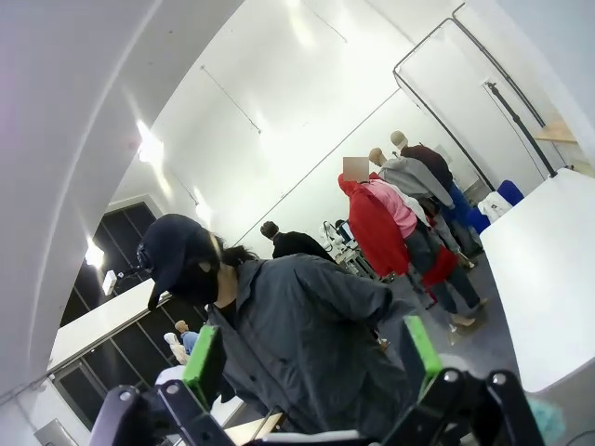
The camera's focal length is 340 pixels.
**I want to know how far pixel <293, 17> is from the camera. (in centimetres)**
~452.3 cm

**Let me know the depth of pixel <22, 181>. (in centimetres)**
~132.4 cm

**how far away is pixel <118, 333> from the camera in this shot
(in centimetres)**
~620.8 cm

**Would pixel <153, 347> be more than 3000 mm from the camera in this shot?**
yes

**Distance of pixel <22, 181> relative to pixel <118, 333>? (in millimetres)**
~5946 mm

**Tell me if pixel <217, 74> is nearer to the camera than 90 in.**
no

